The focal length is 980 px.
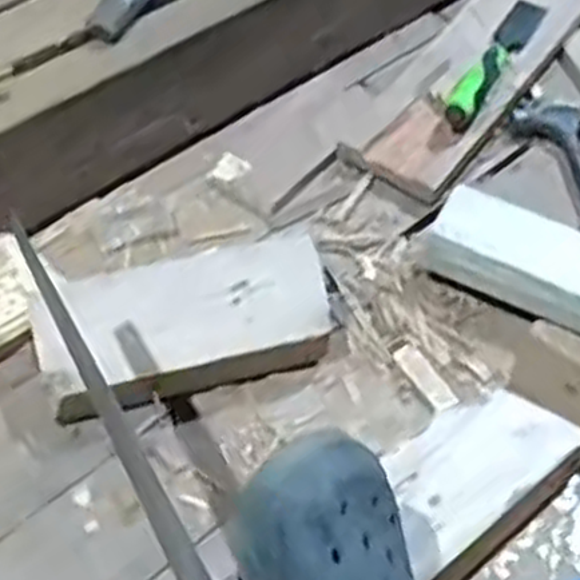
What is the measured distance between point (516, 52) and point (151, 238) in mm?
459

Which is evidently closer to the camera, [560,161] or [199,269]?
[199,269]

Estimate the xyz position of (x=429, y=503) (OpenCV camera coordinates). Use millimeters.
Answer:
(103, 157, 719)

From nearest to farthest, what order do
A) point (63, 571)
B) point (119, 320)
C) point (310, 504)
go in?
point (310, 504) < point (63, 571) < point (119, 320)

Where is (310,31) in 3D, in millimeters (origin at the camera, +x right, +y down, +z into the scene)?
(23, -280, 1080)

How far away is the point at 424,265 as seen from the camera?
0.926m

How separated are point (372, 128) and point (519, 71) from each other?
0.188 meters

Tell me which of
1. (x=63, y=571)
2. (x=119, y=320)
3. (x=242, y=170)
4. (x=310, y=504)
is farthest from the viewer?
(x=242, y=170)

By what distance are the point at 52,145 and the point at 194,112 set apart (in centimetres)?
16.0

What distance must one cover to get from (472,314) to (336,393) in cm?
15.2

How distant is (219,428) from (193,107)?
1.209 ft

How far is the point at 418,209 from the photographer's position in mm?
988

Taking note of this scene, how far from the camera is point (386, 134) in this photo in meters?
1.023

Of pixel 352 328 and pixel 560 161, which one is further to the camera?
pixel 560 161

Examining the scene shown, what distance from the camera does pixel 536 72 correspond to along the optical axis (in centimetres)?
110.4

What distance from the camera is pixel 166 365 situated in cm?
80.8

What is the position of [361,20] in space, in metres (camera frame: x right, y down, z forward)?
(0.081, -0.305, 1.126)

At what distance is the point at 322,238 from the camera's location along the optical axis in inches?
37.93

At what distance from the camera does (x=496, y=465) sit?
743 mm

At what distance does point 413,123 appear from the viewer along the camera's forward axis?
3.381 feet

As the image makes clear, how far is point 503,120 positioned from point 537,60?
9.3 centimetres

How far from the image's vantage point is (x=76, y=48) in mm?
943
